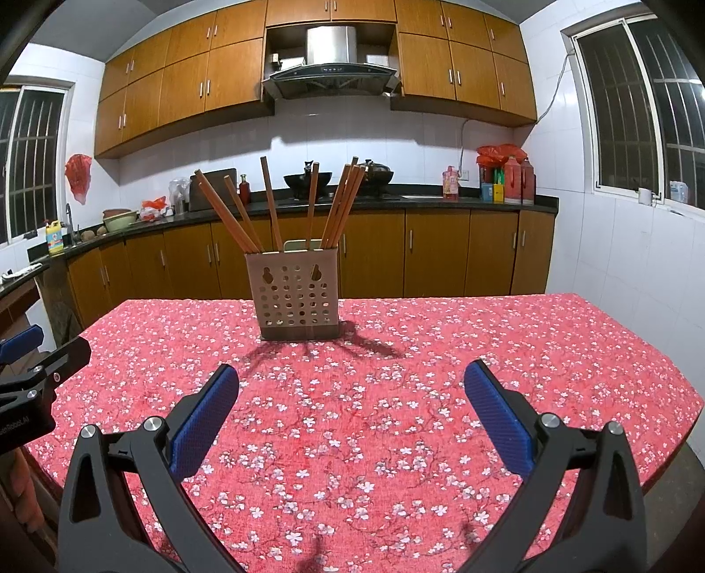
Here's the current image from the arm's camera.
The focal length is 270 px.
Judging by eye, the spot at [345, 262] is 5.2 ft from the camera.
Measured in 3D, the distance from the spot at [154, 201] to the spot at [306, 103] is 4.9 ft.
The depth at the spot at [469, 259] is 5.3 ft.
Judging by eye, the spot at [195, 239] is 4.8 ft from the camera.
Looking at the spot at [515, 415] and the spot at [154, 201], the camera sits closer to the spot at [515, 415].
Measured point to point, the spot at [515, 415] and the spot at [394, 217] are 4.9 ft apart.
The spot at [306, 103] has a depth from the camera of 5.6 ft.
